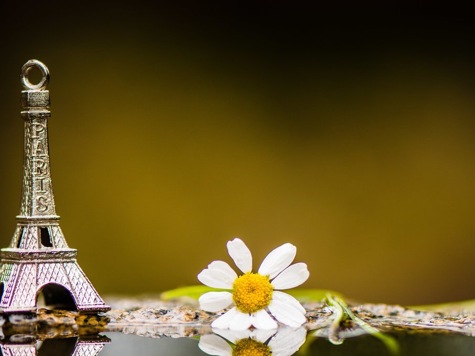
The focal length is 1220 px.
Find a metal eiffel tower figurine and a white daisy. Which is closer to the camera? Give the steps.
Metal eiffel tower figurine: pixel (38, 227), depth ≈ 22.7 cm
White daisy: pixel (254, 288), depth ≈ 20.5 cm
Comparison: 20.5 < 22.7
Answer: white daisy
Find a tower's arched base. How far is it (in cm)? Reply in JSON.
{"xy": [37, 280], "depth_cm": 22.3}
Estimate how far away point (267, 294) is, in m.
0.205
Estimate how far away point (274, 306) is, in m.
0.206
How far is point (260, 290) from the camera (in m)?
0.205
